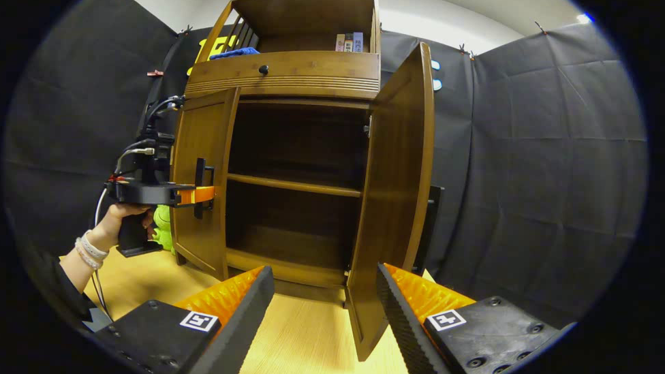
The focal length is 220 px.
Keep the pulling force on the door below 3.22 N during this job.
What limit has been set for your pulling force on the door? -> The pulling force must stay below 3.22 N.
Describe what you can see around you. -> A brown wooden cabinet stands on a light wooden floor with both doors open and its lower shelves empty. On the left, a hand holds a black device with an orange tip near the left door. Dark fabric hangs around the area, and two black and orange gripper fingers are in the foreground.
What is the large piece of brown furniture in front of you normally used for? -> Storing things
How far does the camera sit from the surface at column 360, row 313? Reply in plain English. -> About 13.1 inches.
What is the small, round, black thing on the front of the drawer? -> A knob
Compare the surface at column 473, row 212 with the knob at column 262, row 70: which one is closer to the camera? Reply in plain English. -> Going with the knob at column 262, row 70.
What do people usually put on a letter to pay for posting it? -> A postage stamp
